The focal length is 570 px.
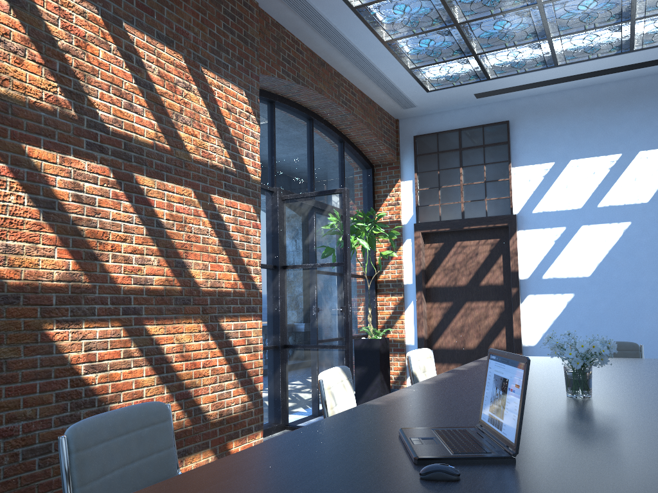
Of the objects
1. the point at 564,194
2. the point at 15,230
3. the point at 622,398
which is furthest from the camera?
the point at 564,194

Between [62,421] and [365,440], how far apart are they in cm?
207

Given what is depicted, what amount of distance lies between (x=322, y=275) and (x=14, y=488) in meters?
3.50

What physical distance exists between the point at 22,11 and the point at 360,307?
568 cm

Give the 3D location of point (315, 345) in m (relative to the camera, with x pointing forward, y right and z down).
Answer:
(5.82, -0.14, 0.78)

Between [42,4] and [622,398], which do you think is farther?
[42,4]

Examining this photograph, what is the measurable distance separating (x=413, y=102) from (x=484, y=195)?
5.17 ft

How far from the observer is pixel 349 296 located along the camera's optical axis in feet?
18.7

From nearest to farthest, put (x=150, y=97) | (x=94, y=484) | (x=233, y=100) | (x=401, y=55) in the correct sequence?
(x=94, y=484), (x=150, y=97), (x=233, y=100), (x=401, y=55)

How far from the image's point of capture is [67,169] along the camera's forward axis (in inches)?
128

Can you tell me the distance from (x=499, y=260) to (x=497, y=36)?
9.70ft

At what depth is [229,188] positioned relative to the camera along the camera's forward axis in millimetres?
4600

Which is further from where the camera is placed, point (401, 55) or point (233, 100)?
point (401, 55)

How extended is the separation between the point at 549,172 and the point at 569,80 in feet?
4.80

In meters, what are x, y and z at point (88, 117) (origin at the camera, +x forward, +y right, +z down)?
(3.39, -1.43, -0.90)

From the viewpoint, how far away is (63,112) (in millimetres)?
3240

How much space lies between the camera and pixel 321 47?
6021 millimetres

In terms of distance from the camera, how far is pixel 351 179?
26.0ft

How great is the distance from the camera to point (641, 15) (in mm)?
5511

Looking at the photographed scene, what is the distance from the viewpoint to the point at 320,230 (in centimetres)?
588

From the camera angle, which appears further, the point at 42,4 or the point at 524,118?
the point at 524,118

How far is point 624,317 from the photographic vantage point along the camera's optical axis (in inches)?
271

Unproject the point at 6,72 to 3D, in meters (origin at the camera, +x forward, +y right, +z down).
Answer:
(2.94, -1.67, -1.02)
